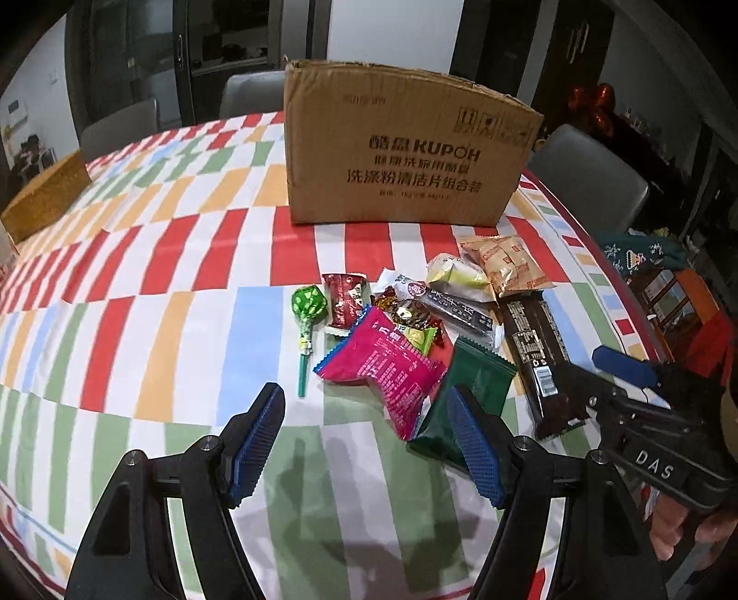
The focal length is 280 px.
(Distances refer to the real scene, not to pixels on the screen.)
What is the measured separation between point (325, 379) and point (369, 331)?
1.69 inches

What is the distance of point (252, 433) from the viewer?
0.082m

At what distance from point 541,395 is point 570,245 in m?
0.270

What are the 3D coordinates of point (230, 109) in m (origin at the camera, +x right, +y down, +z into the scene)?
(-0.367, -0.557, 0.559)

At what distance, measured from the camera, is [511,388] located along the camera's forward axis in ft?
0.608

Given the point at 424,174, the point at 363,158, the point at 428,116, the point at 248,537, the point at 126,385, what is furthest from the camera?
the point at 424,174

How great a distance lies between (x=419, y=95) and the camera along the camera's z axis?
0.168 meters

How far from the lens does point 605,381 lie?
0.108 m

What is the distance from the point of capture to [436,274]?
0.208 meters

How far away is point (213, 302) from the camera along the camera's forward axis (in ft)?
0.667

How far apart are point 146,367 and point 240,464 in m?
0.158

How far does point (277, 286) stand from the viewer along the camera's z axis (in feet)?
0.717

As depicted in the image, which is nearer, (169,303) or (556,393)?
(556,393)

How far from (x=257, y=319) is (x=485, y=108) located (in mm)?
255

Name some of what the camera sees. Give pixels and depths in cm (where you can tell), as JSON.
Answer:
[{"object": "woven yellow box", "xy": [46, 199]}, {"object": "green lollipop", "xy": [307, 314], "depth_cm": 18.8}, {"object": "orange biscuit bag", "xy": [508, 263], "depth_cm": 21.3}, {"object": "pink packet", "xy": [388, 369], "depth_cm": 15.7}, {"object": "long brown chocolate bar", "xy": [535, 356], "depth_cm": 18.7}, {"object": "cardboard box", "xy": [406, 148], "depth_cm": 20.8}]

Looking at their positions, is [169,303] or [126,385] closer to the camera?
[126,385]

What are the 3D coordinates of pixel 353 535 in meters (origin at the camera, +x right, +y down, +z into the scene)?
(-0.007, 0.123, 0.123)

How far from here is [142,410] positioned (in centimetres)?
14.4
